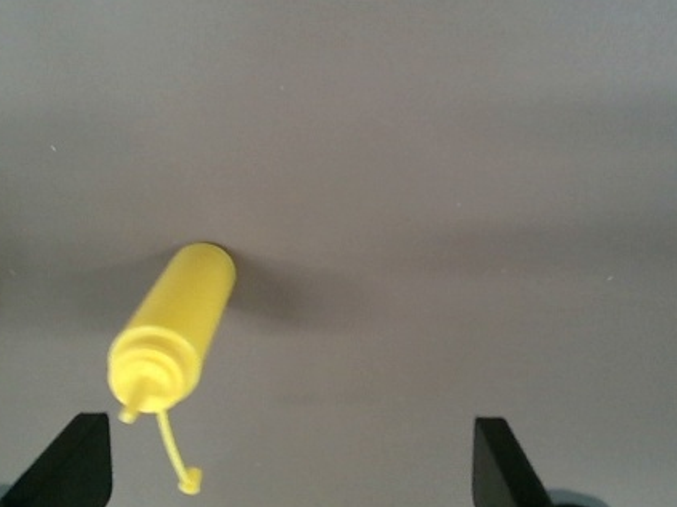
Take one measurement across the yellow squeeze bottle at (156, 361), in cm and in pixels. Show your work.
True size: about 4.8 cm
Edge pixels: (109, 353), (200, 369)
Size in the image = sqrt((200 - 109)^2 + (369 - 353)^2) = 92 px
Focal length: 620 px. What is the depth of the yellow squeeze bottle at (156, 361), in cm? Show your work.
Depth = focal length * true size / size in the image = 620 * 4.8 / 92 = 32.3 cm
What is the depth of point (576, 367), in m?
0.482
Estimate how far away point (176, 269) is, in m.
0.406
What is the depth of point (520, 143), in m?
0.429
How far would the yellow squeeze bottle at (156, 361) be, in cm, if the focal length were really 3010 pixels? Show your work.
Depth = focal length * true size / size in the image = 3010 * 4.8 / 92 = 157.0 cm
